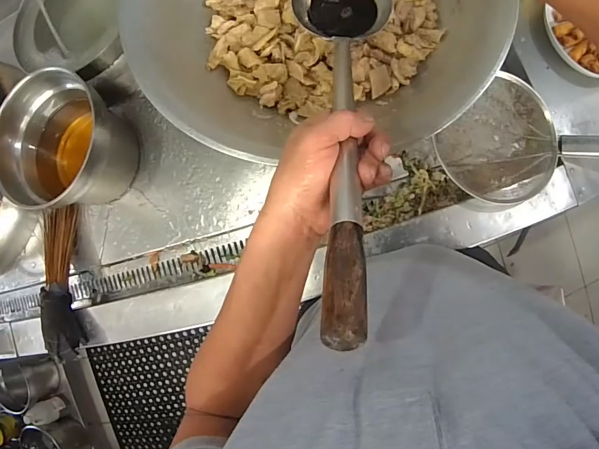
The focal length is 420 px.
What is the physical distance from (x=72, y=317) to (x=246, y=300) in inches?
21.54

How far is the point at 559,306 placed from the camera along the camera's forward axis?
0.825ft

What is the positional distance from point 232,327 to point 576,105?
0.70 meters

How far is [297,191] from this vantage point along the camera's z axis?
32.1 centimetres

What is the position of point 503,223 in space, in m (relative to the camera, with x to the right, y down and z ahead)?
(0.333, 0.005, 0.635)

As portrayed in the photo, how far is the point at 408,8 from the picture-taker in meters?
0.56

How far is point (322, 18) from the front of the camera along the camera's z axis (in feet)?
1.67

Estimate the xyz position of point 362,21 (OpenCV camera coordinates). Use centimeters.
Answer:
(8.4, -26.9, 50.9)

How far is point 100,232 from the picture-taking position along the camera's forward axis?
2.592ft

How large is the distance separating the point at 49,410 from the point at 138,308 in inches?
35.90

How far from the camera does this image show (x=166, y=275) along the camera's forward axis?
776 mm

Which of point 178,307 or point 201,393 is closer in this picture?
point 201,393

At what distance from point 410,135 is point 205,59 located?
0.33 meters

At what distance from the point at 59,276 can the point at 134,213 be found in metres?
0.20

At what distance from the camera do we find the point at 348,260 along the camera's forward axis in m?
0.26

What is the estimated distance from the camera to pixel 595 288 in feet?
4.38

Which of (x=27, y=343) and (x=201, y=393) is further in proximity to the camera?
(x=27, y=343)

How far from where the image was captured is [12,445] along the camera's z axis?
1.05 metres

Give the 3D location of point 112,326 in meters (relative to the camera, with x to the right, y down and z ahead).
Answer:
(-0.344, 0.198, 0.714)

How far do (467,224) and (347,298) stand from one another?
46.9 centimetres
